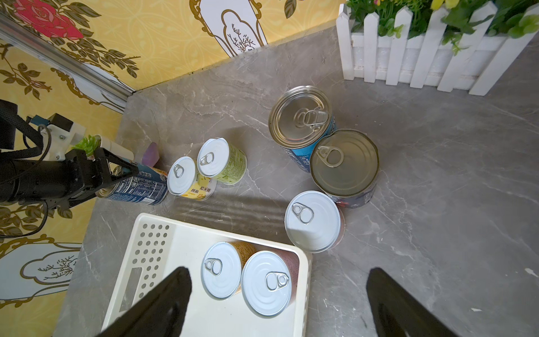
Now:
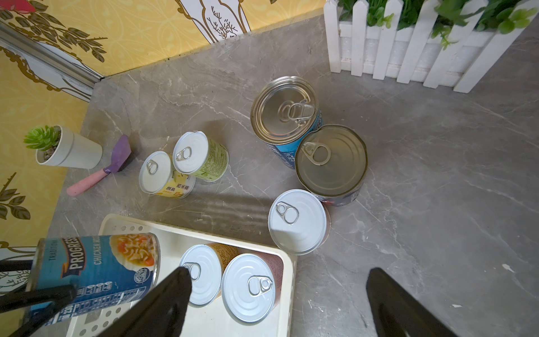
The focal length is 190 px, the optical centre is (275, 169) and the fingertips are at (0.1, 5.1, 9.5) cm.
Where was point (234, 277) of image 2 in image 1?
[253, 272]
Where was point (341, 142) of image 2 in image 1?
[353, 145]
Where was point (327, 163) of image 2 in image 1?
[340, 165]
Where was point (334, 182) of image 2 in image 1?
[347, 183]
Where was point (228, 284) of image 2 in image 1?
[247, 279]
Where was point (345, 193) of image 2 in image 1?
[357, 193]
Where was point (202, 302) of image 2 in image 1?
[223, 295]
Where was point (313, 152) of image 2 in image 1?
[327, 155]
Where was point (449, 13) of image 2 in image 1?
[457, 22]
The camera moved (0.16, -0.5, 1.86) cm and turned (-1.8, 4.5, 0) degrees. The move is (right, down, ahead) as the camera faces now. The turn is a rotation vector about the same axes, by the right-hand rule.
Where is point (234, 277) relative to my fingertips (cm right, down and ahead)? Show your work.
Match in image 1: (253, 272)
Lens distortion: small
Corrected for the turn = (253, 272) rotated by (1.8, -4.5, 0) degrees = (238, 266)
Disparity in y = 266 - 277 = -11 px
Pixels from centre = 266 - 169 = 97 px
Depth = (focal length * move down - pixels from centre * move ahead) / disparity = (190 * (-0.5) - 97 * 1.86) / (-11) = (-95 - 180.42) / (-11) = -275.42 / (-11) = 25.0 cm
Right of the camera: about -5.4 cm
Down from the camera: about 13.2 cm
Offset = (right, down, depth) - fingertips = (-5.4, 13.2, 25.0) - (0.1, 5.1, 9.5) = (-5.5, 8.1, 15.5) cm
If I closed now, would that point be between the fingertips? no
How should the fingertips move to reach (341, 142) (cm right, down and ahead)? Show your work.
Match in image 1: (353, 145)
Lens distortion: small
Corrected for the turn = (353, 145) rotated by (1.8, -4.5, 0) degrees = (336, 140)
Disparity in x = 336 - 341 = -5 px, too small to triangulate
Depth by eye: about 20.2 cm
Right of the camera: about 7.1 cm
Down from the camera: about -2.7 cm
Offset = (right, down, depth) - fingertips = (7.1, -2.7, 20.2) - (0.1, 5.1, 9.5) = (7.0, -7.8, 10.7) cm
If I closed now, would that point be between the fingertips? no
